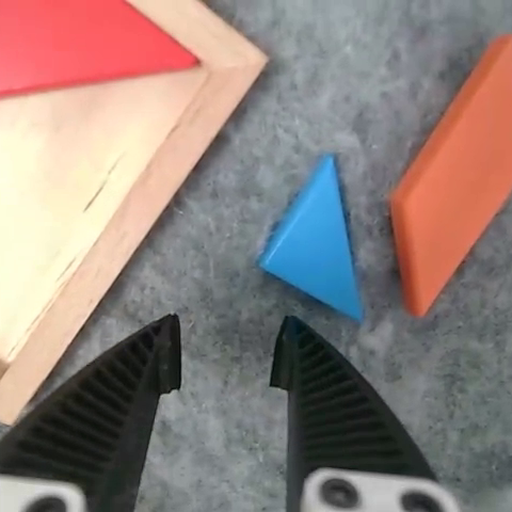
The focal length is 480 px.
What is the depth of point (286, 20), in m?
0.121
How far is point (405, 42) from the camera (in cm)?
12.5
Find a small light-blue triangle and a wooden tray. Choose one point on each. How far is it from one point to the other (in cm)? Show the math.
Small light-blue triangle: at (306, 253), depth ≈ 12.8 cm
Wooden tray: at (10, 208), depth ≈ 12.7 cm
Offset in the image plane ≈ 7.9 cm
Depth offset = 12.8 − 12.7 = 0.1 cm
Total distance = √(offset in the image plane² + depth offset²) = √(7.9² + 0.1²) = 7.9 cm
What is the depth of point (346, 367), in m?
0.105
